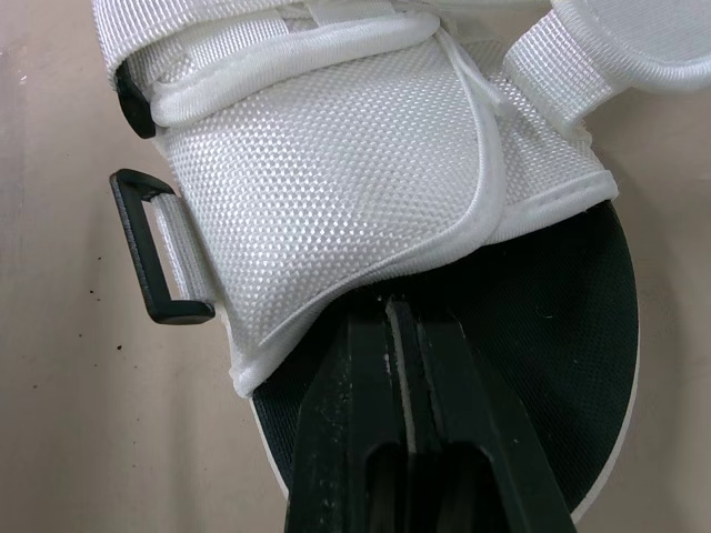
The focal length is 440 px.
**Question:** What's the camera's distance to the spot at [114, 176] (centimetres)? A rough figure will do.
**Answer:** 9

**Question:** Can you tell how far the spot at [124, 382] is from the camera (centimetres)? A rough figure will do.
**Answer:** 12

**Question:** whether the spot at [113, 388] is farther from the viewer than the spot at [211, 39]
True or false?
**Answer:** true

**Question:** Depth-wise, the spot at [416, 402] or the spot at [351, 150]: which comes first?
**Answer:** spot at [416, 402]

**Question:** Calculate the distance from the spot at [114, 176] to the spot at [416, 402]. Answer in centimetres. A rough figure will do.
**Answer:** 8

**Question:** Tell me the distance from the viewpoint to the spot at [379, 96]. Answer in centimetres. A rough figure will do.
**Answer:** 9

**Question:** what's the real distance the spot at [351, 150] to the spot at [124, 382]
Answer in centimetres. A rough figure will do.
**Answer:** 9

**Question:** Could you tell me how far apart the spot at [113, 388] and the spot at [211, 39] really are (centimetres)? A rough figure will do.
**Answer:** 9

